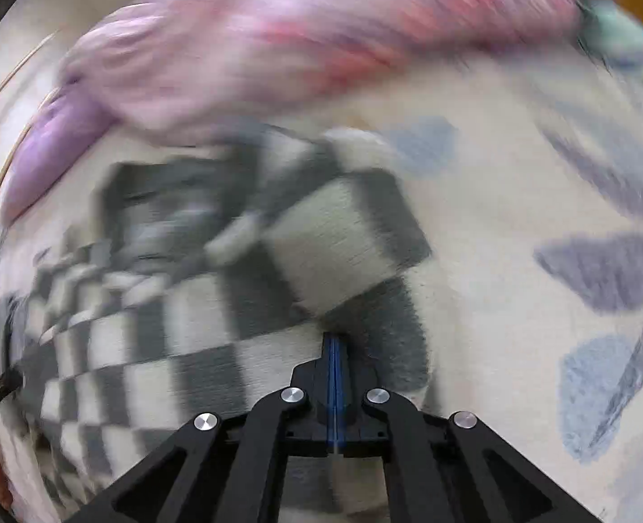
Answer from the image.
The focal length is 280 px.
Which one is less deep in the scene, the spot at pixel (220, 101) or the spot at pixel (461, 239)? Answer in JSON.
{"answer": "spot at pixel (461, 239)"}
How far is the spot at pixel (135, 78) to the spot at pixel (467, 295) in cm? Answer in JSON.
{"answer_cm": 47.3}
Tell me the distance from the viewpoint to the spot at pixel (308, 78). In cm, please. Answer in JSON.
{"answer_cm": 22.9}
